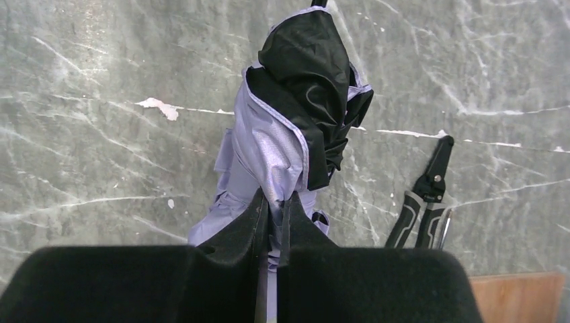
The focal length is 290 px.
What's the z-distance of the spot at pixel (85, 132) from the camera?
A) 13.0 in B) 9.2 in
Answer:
B)
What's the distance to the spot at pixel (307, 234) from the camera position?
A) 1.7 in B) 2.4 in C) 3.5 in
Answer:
C)
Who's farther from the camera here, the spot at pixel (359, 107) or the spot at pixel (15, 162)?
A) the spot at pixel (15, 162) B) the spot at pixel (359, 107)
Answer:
A)
